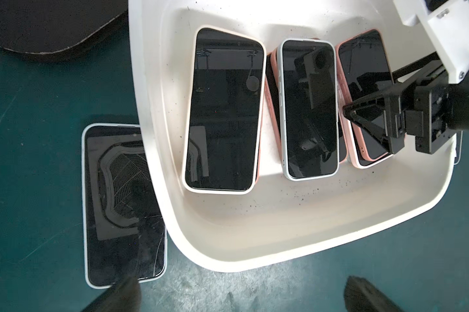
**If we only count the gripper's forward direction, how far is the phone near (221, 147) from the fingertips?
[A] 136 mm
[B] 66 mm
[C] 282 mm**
A

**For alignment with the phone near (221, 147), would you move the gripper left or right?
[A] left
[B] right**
A

